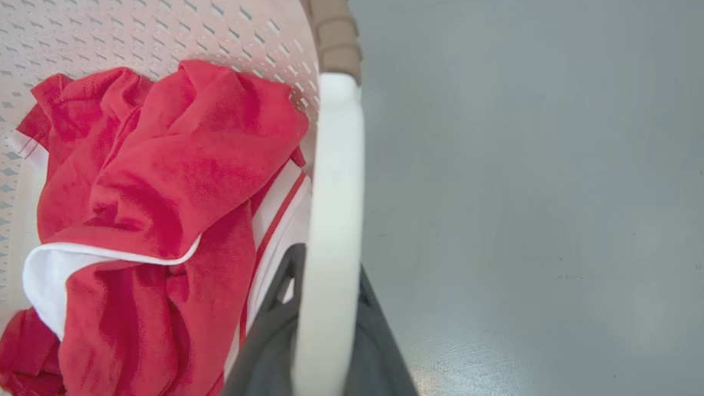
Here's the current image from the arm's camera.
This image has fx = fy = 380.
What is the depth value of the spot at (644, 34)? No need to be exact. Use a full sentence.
The camera sees the spot at (644, 34) at a depth of 13 inches.

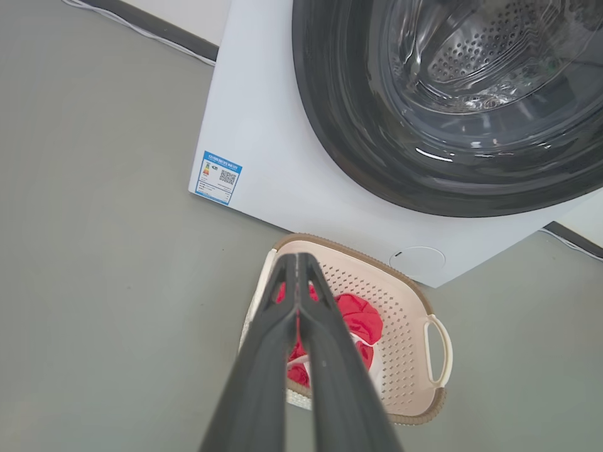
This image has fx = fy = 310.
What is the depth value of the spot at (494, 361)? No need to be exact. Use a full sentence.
The camera sees the spot at (494, 361) at a depth of 27 inches.

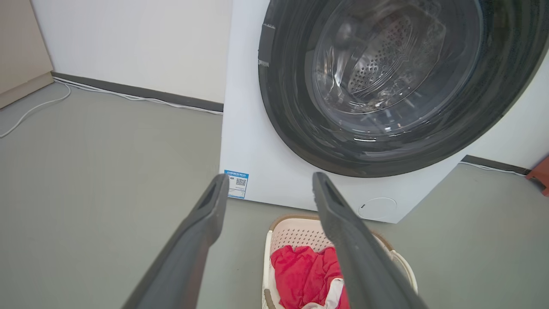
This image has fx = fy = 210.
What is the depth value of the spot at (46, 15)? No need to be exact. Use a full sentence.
The camera sees the spot at (46, 15) at a depth of 29 inches.

